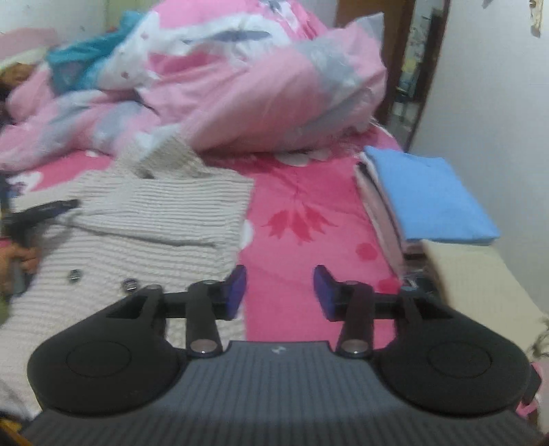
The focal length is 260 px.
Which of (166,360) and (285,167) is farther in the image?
(285,167)

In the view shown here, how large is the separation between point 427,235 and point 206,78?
62.8cm

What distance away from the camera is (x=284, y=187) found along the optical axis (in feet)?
1.913

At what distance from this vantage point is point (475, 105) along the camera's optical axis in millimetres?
1059

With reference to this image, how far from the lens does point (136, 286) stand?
0.340 meters

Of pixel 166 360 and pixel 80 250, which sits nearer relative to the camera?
pixel 166 360

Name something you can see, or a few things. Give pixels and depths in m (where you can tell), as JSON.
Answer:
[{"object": "cream-coloured block", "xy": [480, 284]}, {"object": "white wall", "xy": [497, 85]}, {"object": "bare pink sheet", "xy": [308, 219], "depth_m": 0.521}, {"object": "cardigan", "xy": [154, 219], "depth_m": 0.439}]

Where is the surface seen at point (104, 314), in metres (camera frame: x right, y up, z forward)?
(-0.056, -0.031, 0.063)

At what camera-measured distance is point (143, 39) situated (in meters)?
0.582

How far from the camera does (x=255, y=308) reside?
1.133 ft

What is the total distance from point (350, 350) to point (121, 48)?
0.950 m

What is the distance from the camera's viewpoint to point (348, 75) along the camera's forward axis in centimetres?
54.5

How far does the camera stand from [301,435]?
0.032 metres

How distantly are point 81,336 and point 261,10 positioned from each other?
35.25 inches

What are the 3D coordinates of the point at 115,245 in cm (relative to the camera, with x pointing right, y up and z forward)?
(-29.7, -5.1, 39.1)

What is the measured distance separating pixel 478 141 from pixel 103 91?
5.881ft

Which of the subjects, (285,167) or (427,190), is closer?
(427,190)

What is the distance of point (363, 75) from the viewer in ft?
1.850
